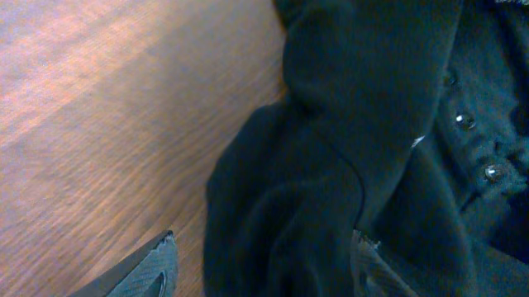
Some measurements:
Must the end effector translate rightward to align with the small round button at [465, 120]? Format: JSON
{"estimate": true}
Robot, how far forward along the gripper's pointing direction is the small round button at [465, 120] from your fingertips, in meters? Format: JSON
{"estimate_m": 0.106}
